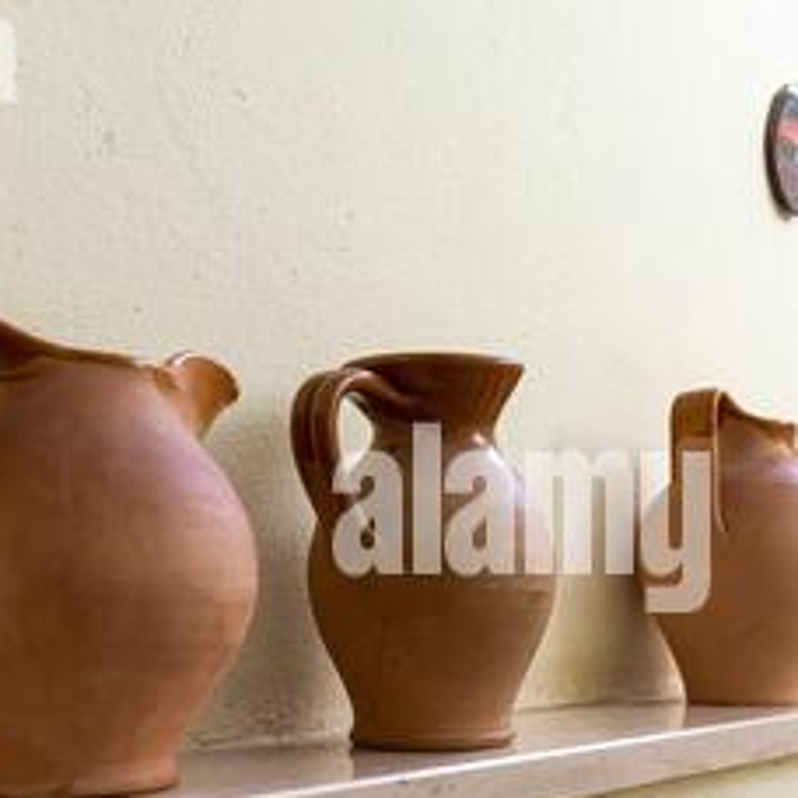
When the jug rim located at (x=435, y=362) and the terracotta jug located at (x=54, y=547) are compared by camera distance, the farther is the jug rim.
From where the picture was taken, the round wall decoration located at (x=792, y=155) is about 2.00 metres away.
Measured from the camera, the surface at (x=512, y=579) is 1.33 metres away.
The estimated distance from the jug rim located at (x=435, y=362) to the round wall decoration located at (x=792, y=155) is 0.78 metres.
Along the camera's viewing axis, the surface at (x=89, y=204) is 1.31 metres out.
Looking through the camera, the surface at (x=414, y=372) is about 1.35 metres away.
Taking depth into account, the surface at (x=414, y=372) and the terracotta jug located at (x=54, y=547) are 0.34 metres apart.
